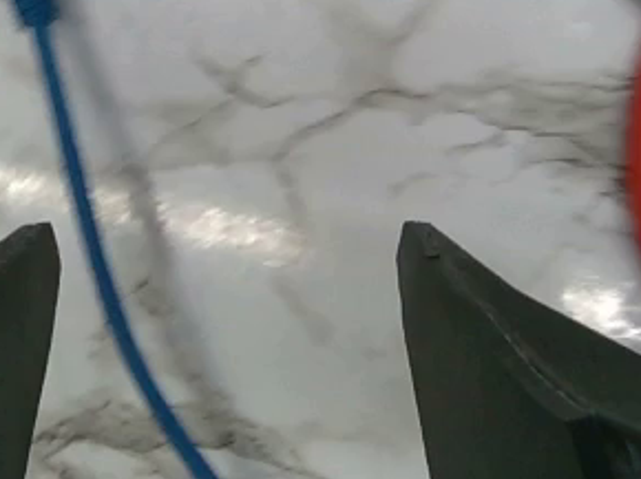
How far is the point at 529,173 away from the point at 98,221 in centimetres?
12.5

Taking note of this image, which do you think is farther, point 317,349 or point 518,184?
point 317,349

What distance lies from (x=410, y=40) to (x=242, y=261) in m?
0.08

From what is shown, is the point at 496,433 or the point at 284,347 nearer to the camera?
the point at 496,433

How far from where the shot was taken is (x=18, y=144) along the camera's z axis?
257 mm

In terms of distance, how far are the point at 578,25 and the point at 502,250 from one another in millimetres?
63

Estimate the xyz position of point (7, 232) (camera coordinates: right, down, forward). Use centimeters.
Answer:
(-9.7, -0.2, 26.5)

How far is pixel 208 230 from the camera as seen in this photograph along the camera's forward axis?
0.833 feet

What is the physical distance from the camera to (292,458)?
0.878 ft

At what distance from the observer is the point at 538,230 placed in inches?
9.39

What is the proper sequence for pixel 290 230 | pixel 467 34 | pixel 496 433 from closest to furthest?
pixel 496 433 < pixel 467 34 < pixel 290 230

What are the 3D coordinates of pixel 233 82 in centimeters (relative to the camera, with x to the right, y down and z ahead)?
(-2.5, -4.4, 24.2)

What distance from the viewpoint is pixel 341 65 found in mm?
236

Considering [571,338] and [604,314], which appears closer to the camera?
[571,338]

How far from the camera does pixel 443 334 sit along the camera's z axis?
117 mm

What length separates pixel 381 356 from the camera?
255 mm

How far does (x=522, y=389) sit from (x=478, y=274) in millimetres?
37

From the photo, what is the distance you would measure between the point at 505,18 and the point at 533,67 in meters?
0.01

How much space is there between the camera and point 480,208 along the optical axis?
240mm

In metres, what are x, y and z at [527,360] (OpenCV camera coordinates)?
(0.021, 0.012, 0.091)

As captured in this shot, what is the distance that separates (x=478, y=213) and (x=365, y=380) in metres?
0.06

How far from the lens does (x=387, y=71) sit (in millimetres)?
234

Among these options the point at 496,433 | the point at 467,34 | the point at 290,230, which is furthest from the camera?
the point at 290,230
